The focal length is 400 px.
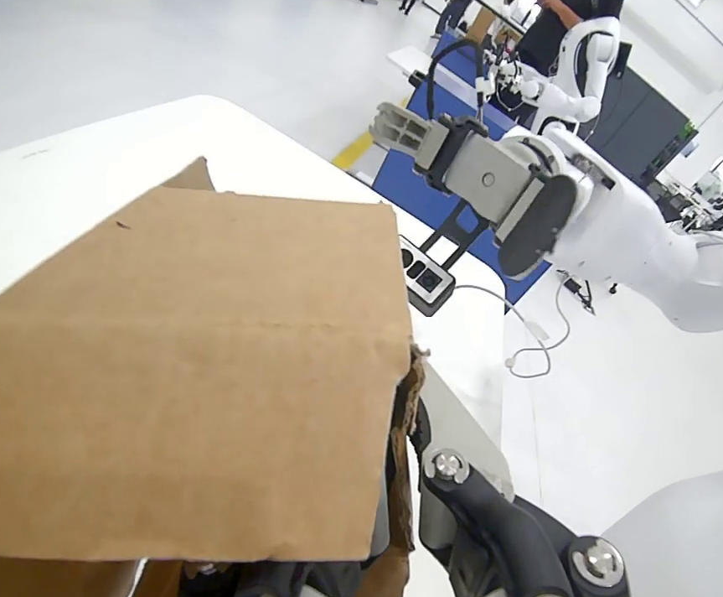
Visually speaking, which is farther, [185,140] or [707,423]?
[707,423]

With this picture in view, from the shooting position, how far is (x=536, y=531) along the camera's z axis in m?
0.068

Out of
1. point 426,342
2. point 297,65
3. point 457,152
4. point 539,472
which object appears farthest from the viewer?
point 297,65

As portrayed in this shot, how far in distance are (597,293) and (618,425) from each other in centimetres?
153.2

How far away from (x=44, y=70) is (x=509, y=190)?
7.613 ft

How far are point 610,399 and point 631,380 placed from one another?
432mm

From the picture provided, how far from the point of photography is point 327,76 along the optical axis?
3467 mm

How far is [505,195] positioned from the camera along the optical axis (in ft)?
0.872

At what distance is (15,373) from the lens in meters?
0.060

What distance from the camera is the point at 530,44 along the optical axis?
2.347m

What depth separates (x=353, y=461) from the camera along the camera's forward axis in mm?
54

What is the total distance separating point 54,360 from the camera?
0.200 feet

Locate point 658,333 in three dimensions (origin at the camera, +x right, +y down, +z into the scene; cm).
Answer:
(260.6, 27.7, 324.2)

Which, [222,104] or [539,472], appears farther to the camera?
[539,472]

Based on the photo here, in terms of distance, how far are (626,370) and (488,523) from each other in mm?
2980

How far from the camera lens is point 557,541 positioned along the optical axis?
0.070 meters

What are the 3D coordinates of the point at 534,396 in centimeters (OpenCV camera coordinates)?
(82.5, 46.0, 180.7)
